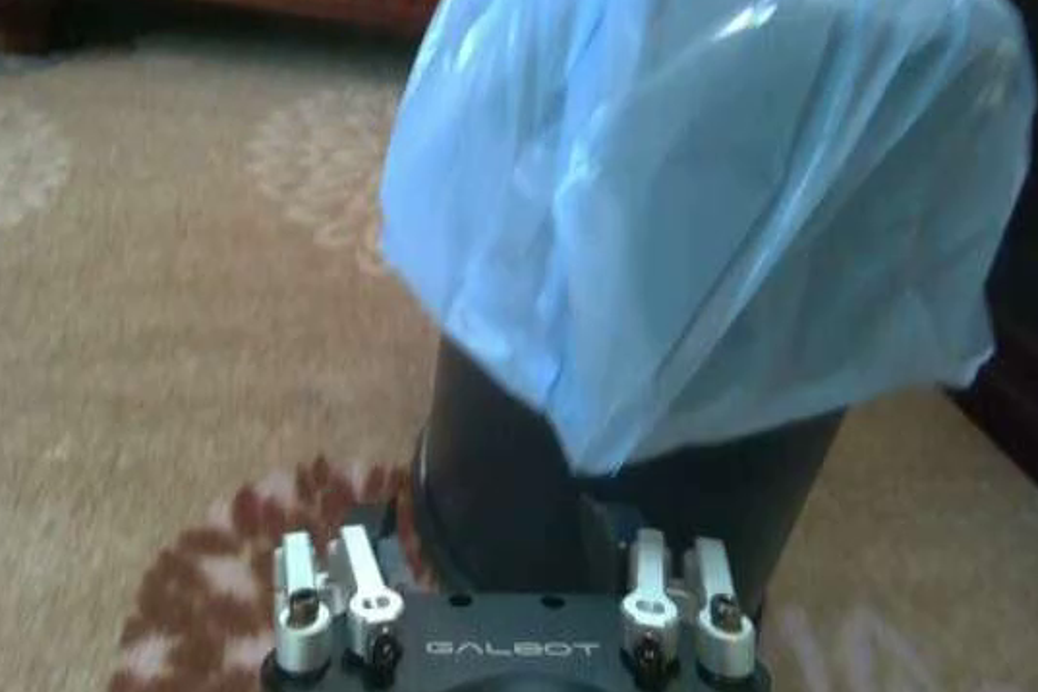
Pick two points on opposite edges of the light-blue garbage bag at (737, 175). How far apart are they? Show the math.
Actual size ≈ 26.6 cm
Endpoints: (392, 148), (1016, 198)
Apparent size = √((1016 - 392)² + (198 - 148)²) = 626 px
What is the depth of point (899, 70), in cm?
20.1
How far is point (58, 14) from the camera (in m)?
0.797
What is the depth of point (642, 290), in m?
0.216
